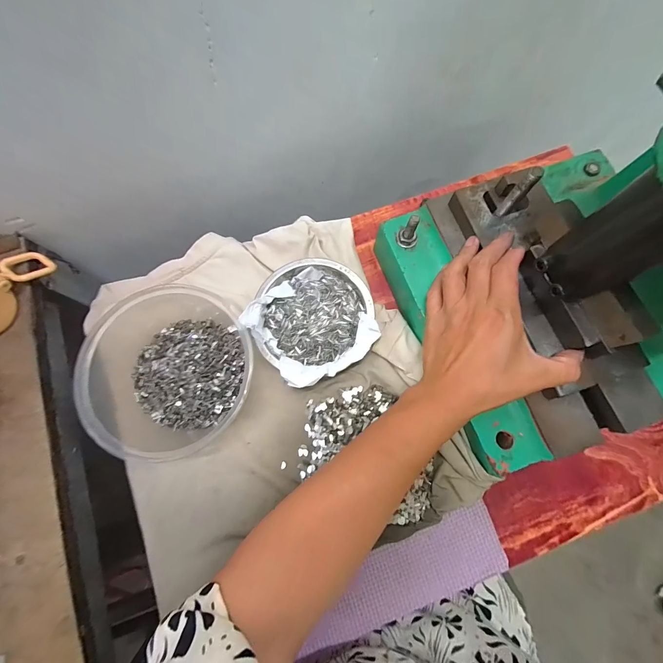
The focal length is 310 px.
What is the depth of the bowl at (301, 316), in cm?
31.8
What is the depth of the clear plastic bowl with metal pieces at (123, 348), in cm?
28.6
